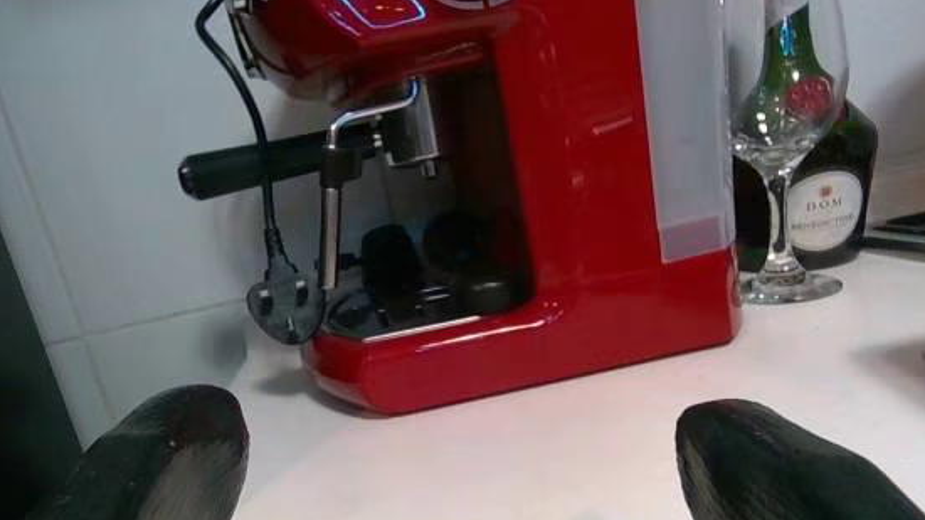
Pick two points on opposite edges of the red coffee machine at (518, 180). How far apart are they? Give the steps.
Physical size ≈ 31.6 cm
Opposite edges: (182, 180), (729, 180)
Apparent size = 729 - 182 = 547 px
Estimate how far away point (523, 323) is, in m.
0.367
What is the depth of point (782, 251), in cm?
45.6
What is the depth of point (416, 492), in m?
0.285
